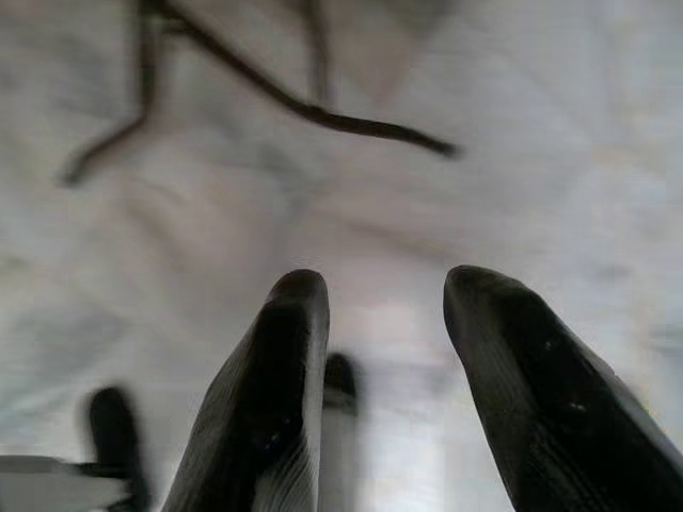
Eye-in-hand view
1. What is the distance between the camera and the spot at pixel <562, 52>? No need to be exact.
Relative to the camera, the spot at pixel <562, 52> sits at a depth of 82 cm.
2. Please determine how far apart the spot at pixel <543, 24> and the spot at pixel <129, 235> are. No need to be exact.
The distance separating the spot at pixel <543, 24> and the spot at pixel <129, 235> is roughly 87 cm.
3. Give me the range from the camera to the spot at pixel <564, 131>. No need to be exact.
The distance from the camera to the spot at pixel <564, 131> comes out to 79 cm.
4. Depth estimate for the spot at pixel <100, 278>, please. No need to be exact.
Judging by eye, the spot at pixel <100, 278> is 75 cm from the camera.
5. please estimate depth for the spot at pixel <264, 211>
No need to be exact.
The camera is separated from the spot at pixel <264, 211> by 77 cm.
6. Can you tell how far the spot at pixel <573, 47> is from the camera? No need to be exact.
The distance between the lens and the spot at pixel <573, 47> is 82 cm.
